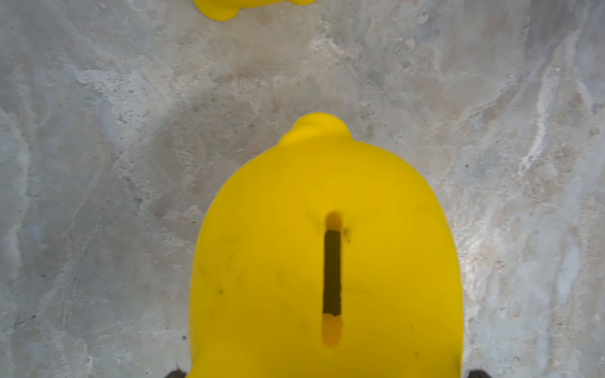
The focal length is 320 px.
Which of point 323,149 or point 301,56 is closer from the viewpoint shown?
point 323,149

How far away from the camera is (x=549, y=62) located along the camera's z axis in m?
0.19

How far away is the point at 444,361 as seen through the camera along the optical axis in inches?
3.06

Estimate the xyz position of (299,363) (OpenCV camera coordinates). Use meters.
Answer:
(0.000, 0.039, 0.075)

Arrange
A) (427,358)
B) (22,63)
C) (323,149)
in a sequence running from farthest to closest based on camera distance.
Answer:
(22,63) → (323,149) → (427,358)

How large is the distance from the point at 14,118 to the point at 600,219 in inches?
13.79

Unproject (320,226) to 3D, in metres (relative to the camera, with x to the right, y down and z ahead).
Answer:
(0.005, 0.009, 0.085)

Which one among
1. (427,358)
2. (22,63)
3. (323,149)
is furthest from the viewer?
(22,63)

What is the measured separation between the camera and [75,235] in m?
0.18

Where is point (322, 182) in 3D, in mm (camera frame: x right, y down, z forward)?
(6, -1, 90)

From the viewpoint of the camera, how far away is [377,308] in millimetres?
78

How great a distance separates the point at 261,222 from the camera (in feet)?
0.29

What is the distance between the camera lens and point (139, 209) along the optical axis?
0.18 metres

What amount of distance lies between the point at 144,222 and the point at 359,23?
161mm

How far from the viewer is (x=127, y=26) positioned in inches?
7.25

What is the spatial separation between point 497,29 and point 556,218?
4.63 inches

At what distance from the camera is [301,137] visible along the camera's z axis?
0.349 feet

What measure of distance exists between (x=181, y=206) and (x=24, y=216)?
7.9 centimetres

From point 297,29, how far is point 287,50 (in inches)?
0.49

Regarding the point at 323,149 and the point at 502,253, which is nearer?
the point at 323,149

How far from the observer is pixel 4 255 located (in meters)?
0.18

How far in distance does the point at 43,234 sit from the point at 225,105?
11.5 cm

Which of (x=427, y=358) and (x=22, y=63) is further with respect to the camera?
(x=22, y=63)
